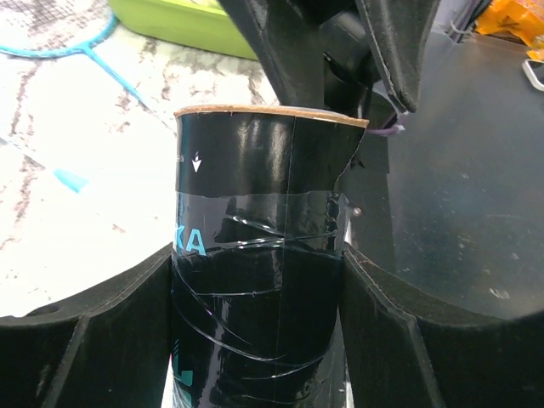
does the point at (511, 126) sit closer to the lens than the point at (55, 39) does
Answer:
no
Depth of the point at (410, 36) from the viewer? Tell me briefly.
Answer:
Maybe 115 mm.
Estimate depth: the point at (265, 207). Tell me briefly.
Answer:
About 98 mm.
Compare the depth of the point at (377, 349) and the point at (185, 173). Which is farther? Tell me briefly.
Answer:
The more distant is the point at (185, 173).
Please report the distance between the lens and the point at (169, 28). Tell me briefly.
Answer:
It's 468 mm away.
